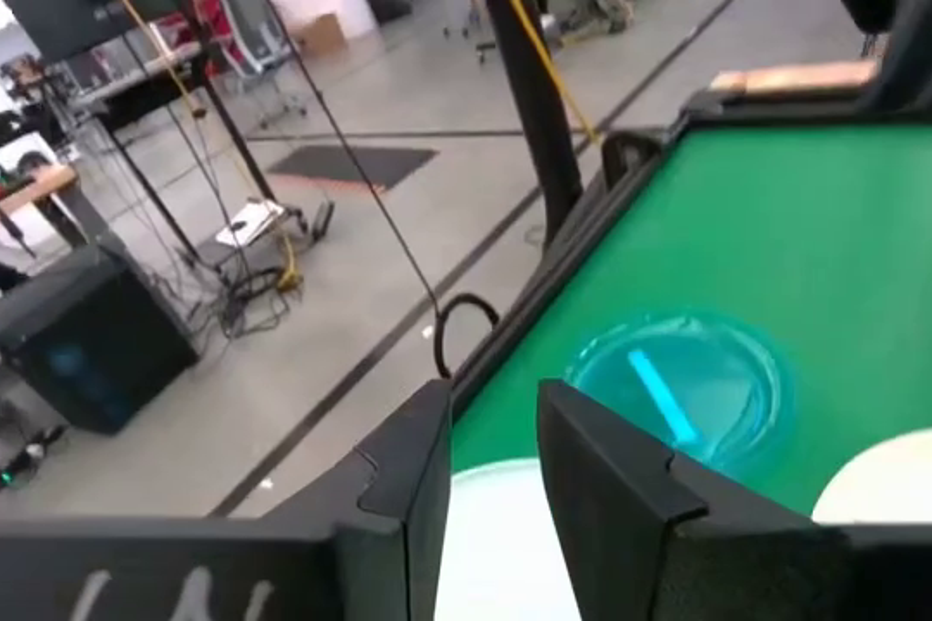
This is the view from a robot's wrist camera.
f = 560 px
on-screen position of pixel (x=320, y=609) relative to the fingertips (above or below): below
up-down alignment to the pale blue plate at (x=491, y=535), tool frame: down: 7.4 inches
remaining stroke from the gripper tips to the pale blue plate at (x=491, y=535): 7.1 inches
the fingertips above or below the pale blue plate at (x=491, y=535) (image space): above
